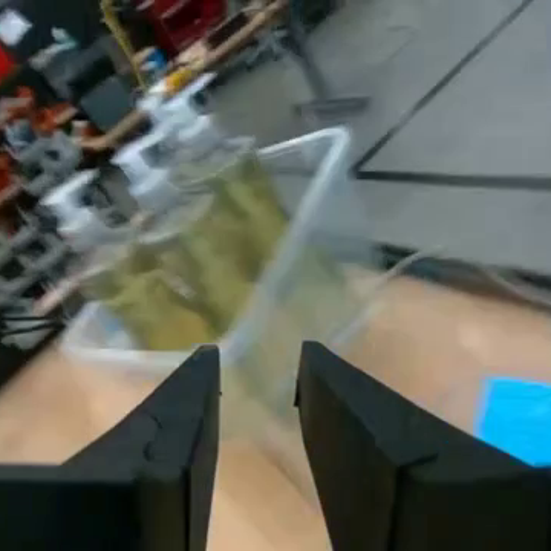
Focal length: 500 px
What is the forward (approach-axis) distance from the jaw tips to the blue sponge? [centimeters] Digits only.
12.2
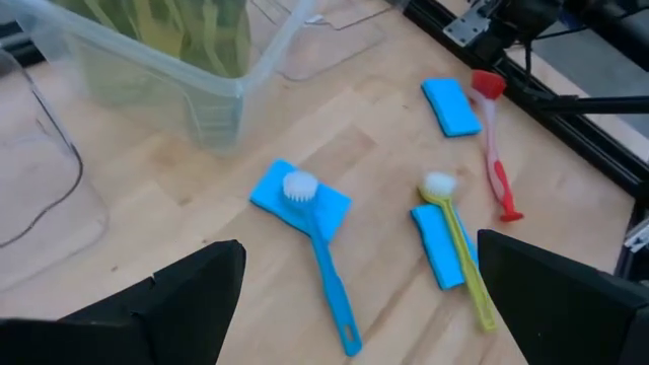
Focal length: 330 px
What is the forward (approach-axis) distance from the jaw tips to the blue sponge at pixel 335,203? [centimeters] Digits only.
25.9
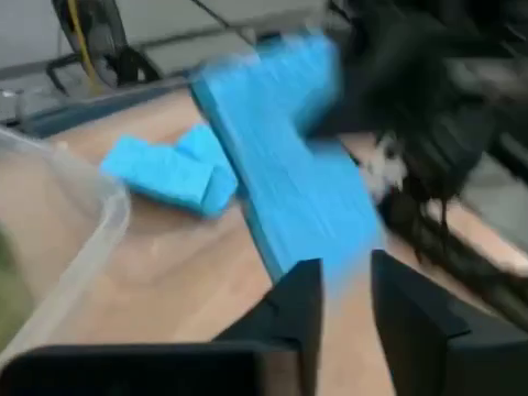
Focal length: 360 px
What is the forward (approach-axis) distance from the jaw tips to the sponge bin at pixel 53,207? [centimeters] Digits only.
22.2
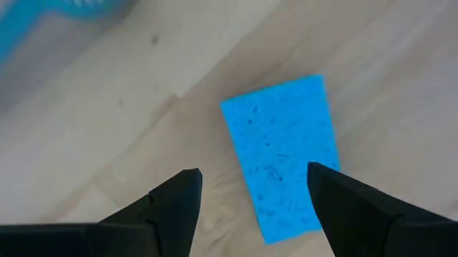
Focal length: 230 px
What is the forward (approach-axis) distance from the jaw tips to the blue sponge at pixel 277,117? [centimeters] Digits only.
3.7
